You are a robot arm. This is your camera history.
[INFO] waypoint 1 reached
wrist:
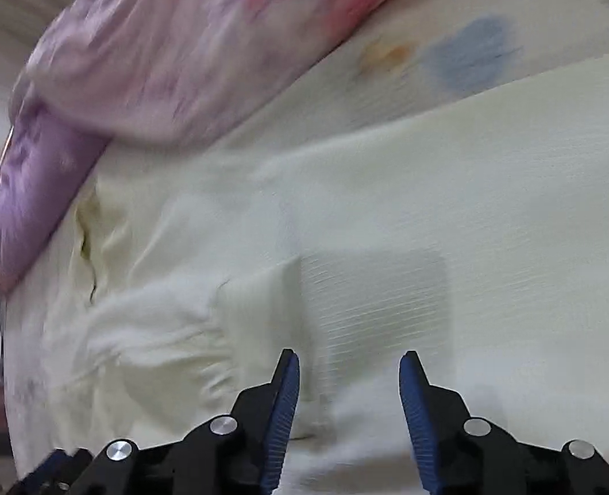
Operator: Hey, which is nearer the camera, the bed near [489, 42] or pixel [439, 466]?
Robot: pixel [439, 466]
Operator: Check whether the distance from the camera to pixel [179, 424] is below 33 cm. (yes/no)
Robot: yes
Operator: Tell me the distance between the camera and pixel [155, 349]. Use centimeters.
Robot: 29.7
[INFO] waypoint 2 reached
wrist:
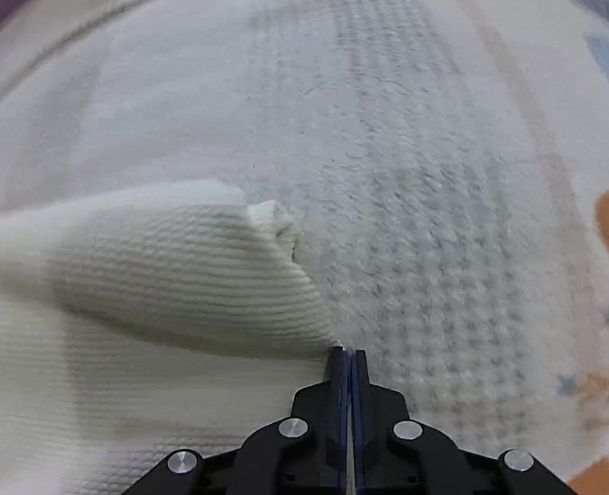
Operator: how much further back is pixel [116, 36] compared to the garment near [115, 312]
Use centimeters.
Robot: 10.2
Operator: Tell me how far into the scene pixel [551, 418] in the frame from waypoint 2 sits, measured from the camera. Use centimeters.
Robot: 9.7
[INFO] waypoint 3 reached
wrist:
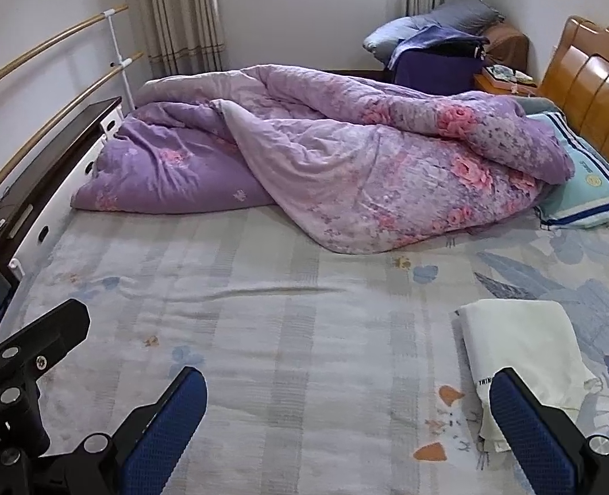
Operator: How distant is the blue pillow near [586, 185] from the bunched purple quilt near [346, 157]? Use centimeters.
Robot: 78.6
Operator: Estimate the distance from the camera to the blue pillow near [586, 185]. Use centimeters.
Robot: 85.2
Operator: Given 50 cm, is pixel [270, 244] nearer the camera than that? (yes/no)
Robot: no
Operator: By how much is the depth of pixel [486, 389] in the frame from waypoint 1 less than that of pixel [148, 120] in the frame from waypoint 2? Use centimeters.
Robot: 2.4
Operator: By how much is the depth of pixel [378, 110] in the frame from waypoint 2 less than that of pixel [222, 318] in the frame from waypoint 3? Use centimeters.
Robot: 63.2
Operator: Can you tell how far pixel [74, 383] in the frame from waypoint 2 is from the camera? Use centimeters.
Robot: 11.2
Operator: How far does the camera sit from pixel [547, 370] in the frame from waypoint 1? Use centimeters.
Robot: 13.0
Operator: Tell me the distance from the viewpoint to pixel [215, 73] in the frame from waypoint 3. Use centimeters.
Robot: 136.6
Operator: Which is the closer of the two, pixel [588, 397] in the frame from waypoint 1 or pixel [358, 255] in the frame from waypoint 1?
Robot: pixel [588, 397] in the frame from waypoint 1
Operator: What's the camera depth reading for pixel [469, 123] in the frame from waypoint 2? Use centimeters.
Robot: 13.3
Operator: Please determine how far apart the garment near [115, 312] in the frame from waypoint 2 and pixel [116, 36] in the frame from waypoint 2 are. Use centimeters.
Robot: 22.9
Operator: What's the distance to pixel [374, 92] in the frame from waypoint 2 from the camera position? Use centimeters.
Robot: 14.7
